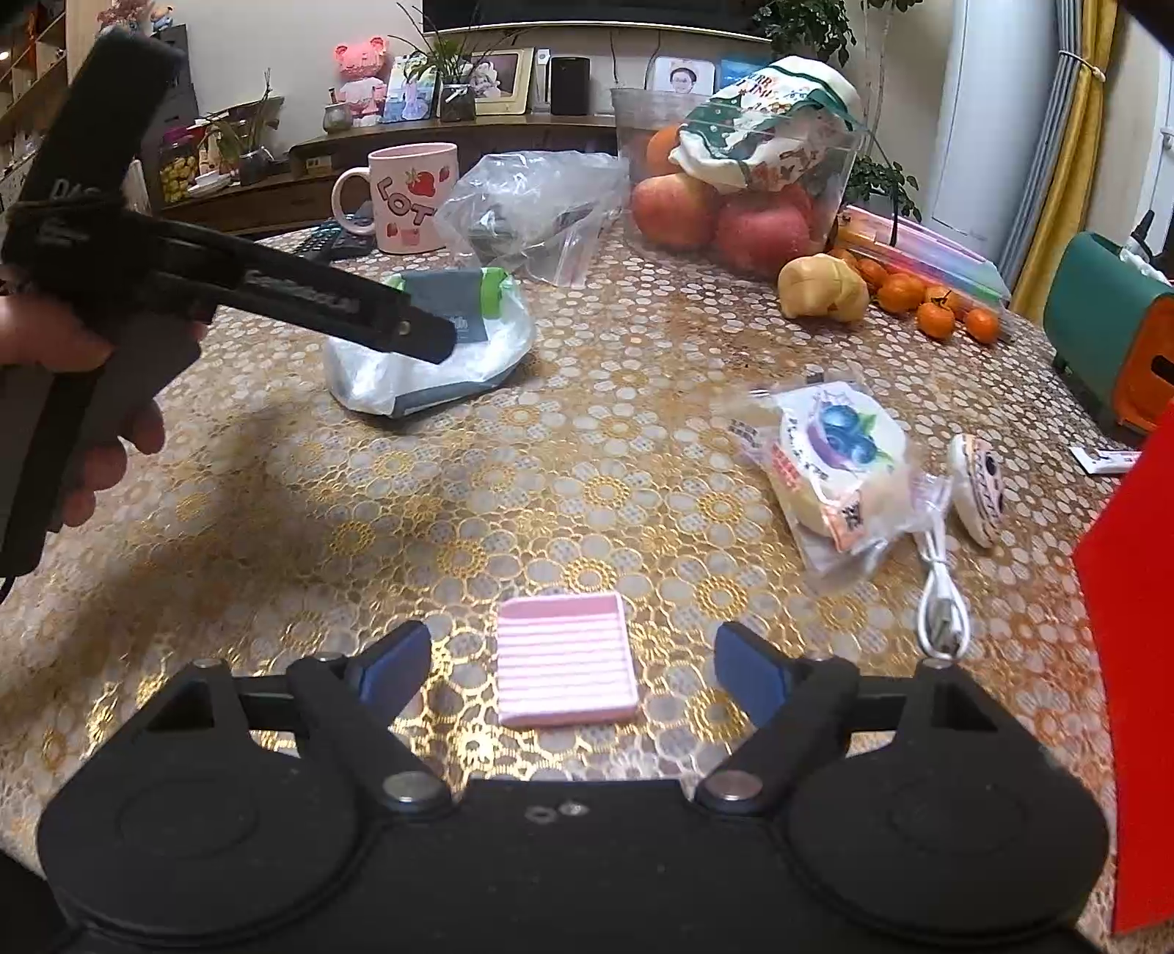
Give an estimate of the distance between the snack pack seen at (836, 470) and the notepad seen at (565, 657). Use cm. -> 12.1 centimetres
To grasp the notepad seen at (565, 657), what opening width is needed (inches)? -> 1.7 inches
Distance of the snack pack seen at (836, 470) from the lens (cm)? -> 19.1 centimetres
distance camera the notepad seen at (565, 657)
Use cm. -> 16.7 centimetres
